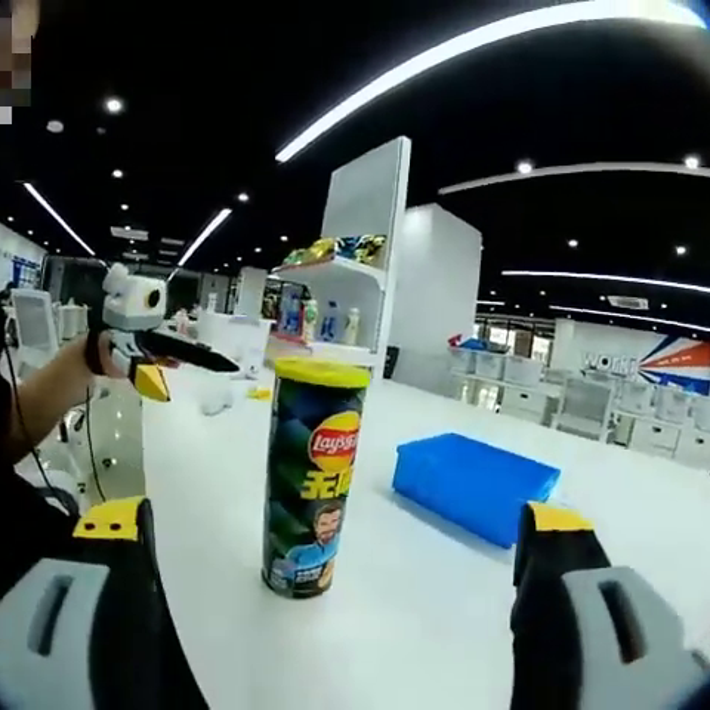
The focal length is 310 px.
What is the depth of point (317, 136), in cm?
210.4
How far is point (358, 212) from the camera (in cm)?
163.3
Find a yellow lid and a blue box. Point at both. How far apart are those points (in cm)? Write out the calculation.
Yellow lid: pixel (308, 370), depth ≈ 20.3 cm
Blue box: pixel (478, 484), depth ≈ 34.5 cm
Gap in the image plane ≈ 25.1 cm
Depth gap = 34.5 - 20.3 = 14.2 cm
Distance = sqrt(gap in the image plane^2 + depth gap^2) = sqrt(25.1^2 + 14.2^2) = 28.8 cm
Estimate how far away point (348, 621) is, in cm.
19.0
